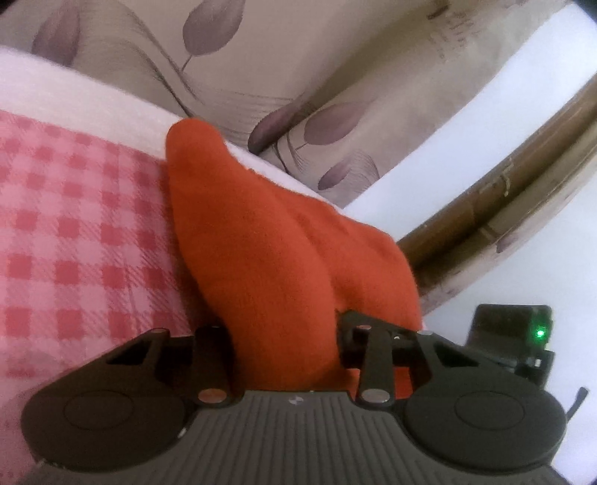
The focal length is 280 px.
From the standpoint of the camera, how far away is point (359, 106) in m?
0.296

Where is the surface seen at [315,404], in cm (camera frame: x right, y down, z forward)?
(0.5, 3.8, 6.0)

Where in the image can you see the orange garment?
(261, 231)

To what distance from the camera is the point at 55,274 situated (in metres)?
0.087

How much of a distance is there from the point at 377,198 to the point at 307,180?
0.240 m

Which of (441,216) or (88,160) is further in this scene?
(441,216)

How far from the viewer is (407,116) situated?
0.371 meters

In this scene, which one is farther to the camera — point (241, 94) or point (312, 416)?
point (241, 94)

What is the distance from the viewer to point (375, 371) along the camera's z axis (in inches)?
2.85

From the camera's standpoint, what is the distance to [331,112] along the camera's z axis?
1.007ft

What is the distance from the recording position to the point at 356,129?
0.330 metres

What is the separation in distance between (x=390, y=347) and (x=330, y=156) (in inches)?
13.40

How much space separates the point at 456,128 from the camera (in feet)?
1.541

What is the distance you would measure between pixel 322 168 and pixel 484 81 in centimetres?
34.6

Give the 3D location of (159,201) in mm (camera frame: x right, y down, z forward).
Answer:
(-86, -30, 164)

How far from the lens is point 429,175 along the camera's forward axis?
0.592 meters

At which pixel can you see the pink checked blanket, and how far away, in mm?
(75,231), 105 mm

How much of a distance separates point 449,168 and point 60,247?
2.414 ft

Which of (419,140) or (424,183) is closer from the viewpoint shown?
(419,140)
